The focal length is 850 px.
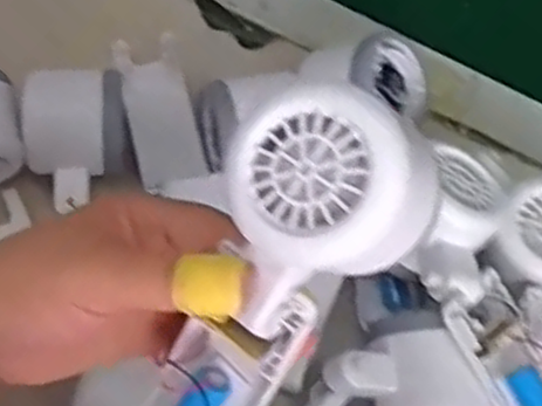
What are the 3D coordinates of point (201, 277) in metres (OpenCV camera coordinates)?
(-0.023, 0.024, 0.276)

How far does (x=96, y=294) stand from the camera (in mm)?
281

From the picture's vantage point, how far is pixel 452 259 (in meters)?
0.42

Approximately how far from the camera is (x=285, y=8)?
0.55 m

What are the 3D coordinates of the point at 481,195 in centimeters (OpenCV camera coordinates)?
(10.0, -0.4, 44.2)

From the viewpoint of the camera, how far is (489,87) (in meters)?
0.55

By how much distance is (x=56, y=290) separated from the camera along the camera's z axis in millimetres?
280

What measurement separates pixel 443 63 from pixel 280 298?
300mm

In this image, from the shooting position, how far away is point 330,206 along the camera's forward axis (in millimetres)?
262

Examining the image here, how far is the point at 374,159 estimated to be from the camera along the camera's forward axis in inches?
10.12

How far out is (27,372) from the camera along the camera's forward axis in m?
0.32

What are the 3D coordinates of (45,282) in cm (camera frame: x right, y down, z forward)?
(-7.7, 2.7, 28.1)

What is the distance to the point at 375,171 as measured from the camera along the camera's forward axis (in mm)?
257
